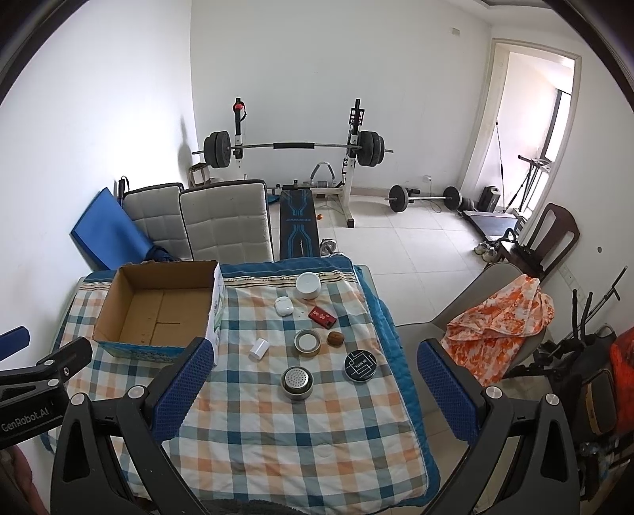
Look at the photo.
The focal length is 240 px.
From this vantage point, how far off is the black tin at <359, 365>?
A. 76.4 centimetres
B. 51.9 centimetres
B
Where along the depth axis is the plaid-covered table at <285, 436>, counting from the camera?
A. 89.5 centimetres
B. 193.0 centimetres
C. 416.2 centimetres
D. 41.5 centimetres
D
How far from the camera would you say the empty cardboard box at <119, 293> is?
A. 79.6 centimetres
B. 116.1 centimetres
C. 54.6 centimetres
C
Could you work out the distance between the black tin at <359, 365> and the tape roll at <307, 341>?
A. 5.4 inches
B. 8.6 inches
A
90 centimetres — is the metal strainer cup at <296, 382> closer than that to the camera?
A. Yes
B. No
A
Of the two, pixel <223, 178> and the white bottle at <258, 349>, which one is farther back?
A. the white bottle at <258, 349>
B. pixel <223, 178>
B
